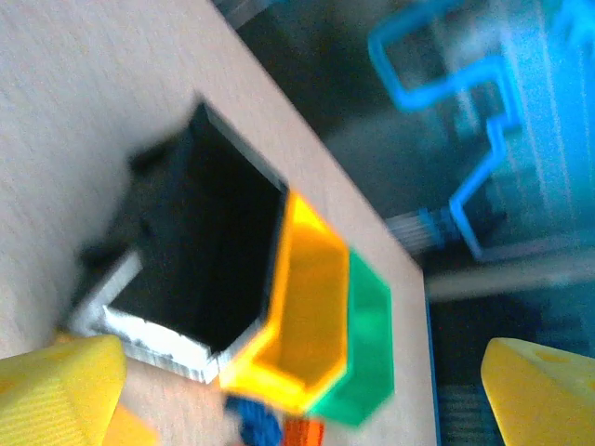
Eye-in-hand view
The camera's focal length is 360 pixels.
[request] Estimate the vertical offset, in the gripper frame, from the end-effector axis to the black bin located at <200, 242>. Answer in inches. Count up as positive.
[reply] -3.9
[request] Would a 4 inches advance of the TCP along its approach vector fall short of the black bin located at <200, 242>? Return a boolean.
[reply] True
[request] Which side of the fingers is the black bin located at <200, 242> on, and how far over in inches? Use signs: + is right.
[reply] -3.8
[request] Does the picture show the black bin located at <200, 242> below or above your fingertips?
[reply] Above
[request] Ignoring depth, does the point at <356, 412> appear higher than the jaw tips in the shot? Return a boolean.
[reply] False
